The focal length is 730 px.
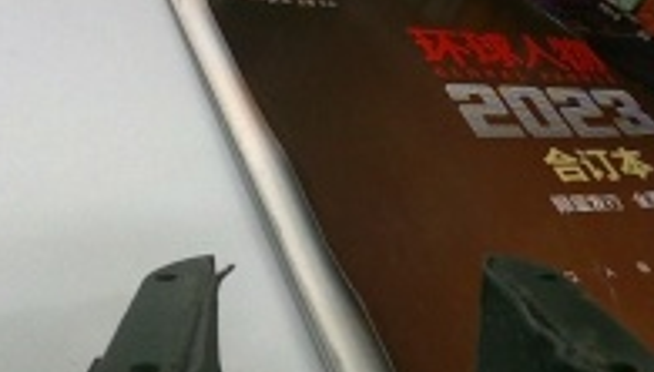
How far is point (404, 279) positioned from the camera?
0.538 feet

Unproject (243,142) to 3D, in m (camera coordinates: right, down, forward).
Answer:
(-0.021, -0.010, 0.180)

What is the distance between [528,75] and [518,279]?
0.16 metres

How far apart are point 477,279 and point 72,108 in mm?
105

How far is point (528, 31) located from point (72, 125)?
0.17 m

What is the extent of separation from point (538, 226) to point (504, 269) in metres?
0.10

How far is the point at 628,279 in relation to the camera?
189 mm

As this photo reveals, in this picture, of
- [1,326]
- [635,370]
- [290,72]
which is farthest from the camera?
[290,72]

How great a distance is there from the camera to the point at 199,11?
21.4 centimetres

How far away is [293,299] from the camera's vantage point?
15.5cm

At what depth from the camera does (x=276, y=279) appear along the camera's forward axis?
6.21 inches

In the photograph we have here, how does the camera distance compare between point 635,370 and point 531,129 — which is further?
point 531,129

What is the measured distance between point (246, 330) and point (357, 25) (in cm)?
12.3

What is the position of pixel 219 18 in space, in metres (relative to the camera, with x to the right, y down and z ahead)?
(-0.031, -0.048, 0.214)

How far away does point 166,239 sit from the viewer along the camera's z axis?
156 mm

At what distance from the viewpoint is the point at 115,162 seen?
6.60 inches

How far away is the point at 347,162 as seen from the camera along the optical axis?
0.19 m

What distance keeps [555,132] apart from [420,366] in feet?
0.36

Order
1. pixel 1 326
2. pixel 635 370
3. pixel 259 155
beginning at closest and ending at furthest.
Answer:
pixel 635 370 → pixel 1 326 → pixel 259 155

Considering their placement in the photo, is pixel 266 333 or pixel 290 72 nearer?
pixel 266 333

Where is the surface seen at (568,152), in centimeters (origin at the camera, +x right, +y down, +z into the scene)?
(7.1, -0.9, 22.2)

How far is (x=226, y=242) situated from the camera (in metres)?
0.16

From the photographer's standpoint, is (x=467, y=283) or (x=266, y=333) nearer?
(x=266, y=333)
